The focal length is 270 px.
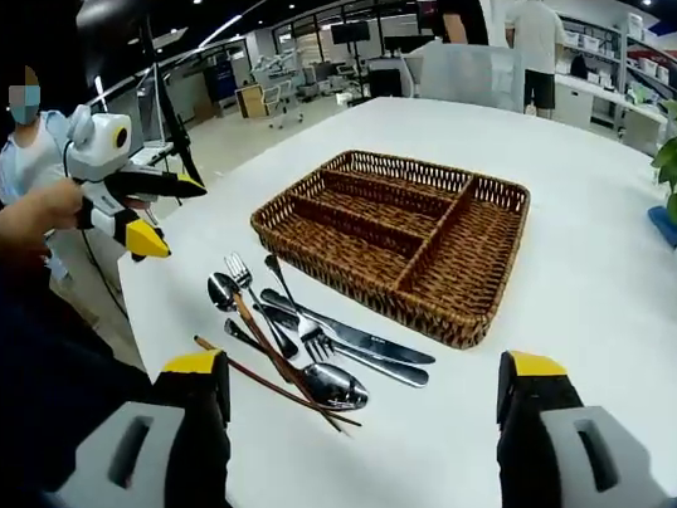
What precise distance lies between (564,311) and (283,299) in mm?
343

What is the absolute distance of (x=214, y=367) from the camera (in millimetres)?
88

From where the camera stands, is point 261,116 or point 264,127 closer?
point 264,127

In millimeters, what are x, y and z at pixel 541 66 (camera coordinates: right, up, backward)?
(1608, 1500, -1245)

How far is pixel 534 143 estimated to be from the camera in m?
0.511

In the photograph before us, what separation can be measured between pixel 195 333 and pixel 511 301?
15.62 inches

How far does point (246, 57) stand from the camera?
15.830 ft

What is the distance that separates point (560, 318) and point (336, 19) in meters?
6.268

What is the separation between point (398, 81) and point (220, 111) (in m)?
4.207

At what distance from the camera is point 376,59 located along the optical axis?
10.841 ft

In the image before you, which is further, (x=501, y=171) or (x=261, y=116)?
(x=261, y=116)

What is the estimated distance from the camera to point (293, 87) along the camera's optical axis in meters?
3.667

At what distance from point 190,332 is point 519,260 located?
0.450 m

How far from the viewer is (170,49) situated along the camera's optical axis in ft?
12.328

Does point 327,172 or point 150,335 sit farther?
point 327,172

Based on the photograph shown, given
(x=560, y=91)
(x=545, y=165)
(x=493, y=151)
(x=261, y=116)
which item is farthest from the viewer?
(x=261, y=116)

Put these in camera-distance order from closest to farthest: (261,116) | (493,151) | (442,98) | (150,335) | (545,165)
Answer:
(150,335) < (545,165) < (493,151) < (442,98) < (261,116)

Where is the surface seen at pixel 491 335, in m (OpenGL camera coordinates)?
(0.155, -0.087, -0.233)

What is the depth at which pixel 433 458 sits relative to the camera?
0.165m

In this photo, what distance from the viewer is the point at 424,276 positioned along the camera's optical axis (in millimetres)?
300

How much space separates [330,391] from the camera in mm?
227

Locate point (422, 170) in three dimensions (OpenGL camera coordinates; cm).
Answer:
(14.1, 14.1, -41.8)

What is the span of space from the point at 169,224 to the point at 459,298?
64.3 cm
